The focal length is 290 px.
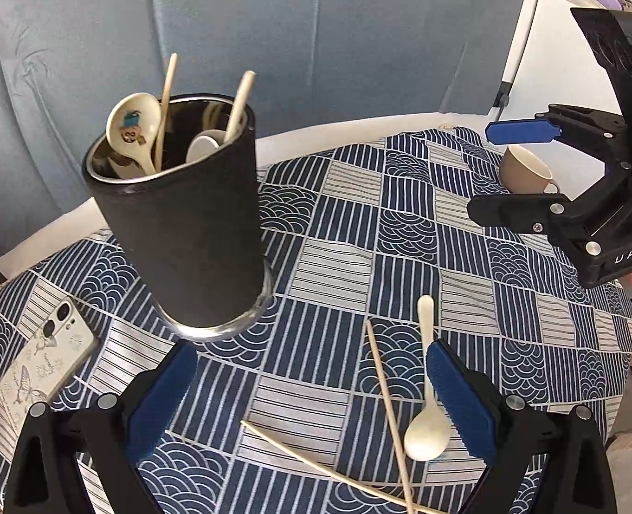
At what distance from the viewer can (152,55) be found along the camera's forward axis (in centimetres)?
21.9

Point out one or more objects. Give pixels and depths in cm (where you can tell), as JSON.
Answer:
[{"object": "black utensil holder", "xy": [190, 238], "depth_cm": 13.9}, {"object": "white spoon", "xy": [427, 405], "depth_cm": 19.4}, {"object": "beige cup", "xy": [526, 171], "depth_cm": 35.1}, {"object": "phone", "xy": [41, 363]}]

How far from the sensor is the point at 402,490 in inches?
6.20

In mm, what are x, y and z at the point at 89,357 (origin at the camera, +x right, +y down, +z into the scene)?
(-208, 92, 190)

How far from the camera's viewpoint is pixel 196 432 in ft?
0.570

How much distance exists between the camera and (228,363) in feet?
0.697

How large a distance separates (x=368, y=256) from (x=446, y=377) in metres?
0.205

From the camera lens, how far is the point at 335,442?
7.16 inches

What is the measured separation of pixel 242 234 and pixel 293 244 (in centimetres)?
12.2

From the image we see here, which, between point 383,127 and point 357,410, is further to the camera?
point 383,127

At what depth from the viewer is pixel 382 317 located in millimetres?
251

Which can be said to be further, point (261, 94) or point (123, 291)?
point (261, 94)

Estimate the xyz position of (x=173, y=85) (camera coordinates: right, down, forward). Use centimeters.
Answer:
(-16.8, -20.6, 26.5)

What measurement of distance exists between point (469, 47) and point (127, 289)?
0.723m

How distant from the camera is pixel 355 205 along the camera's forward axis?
33.8 centimetres

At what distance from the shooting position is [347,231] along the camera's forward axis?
310 millimetres

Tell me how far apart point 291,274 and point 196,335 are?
0.343 feet
